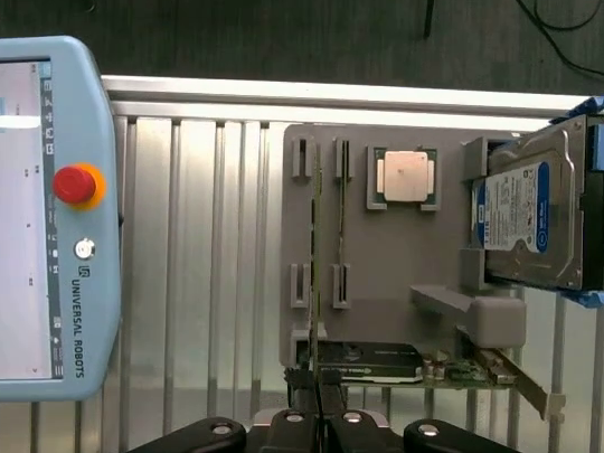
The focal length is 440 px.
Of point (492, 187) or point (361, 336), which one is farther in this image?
point (361, 336)

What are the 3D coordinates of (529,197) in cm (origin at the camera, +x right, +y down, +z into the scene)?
(15.5, -2.0, 30.2)

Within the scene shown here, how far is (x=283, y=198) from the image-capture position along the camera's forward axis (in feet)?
1.289

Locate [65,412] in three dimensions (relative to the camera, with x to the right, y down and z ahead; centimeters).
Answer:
(-21.3, 16.7, 38.2)

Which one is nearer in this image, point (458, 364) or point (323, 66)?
point (458, 364)

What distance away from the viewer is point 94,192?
0.347 meters

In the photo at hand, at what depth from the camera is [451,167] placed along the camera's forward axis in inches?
15.70

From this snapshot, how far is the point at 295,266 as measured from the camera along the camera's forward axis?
15.14 inches

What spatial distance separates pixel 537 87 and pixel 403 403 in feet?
3.928

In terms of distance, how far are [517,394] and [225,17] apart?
1.189 metres

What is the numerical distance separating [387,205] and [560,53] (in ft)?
4.008

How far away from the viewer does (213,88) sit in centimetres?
39.8

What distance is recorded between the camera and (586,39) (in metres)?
1.298

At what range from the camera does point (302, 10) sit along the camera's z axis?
4.113 ft

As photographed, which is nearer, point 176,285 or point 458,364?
point 458,364

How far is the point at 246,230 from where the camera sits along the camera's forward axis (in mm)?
397

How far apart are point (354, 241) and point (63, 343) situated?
25.6 cm
